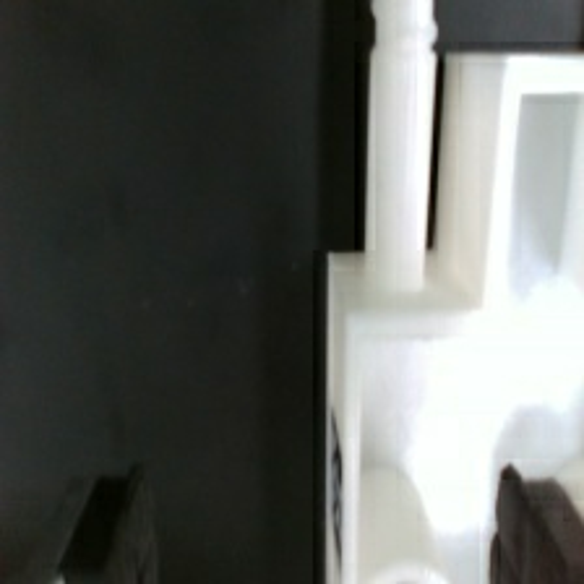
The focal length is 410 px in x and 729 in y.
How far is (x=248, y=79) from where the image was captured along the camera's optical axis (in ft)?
0.355

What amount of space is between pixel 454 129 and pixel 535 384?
5.7 centimetres

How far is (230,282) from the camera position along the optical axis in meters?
0.118

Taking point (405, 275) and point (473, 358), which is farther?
point (473, 358)

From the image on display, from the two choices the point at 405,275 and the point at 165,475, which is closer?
the point at 405,275

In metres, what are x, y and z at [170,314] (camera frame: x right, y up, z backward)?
(-0.036, -0.004, -0.119)

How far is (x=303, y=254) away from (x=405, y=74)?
4.0cm

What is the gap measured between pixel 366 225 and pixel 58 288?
0.087 meters

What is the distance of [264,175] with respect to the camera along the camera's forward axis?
0.113 m

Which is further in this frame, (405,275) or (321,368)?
(321,368)

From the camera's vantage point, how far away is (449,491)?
5.30 inches

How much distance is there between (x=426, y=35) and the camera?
92 mm

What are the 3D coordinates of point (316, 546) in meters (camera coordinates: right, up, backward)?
(0.007, -0.048, -0.137)

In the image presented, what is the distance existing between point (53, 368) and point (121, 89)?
0.165ft

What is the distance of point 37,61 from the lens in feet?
0.341

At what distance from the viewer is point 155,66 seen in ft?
0.348

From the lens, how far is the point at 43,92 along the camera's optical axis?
0.346 ft

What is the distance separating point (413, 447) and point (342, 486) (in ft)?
0.130

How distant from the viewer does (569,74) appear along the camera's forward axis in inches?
3.57

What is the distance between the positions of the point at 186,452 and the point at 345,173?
68mm

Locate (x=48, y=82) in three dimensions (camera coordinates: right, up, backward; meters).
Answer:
(-0.063, 0.029, -0.105)
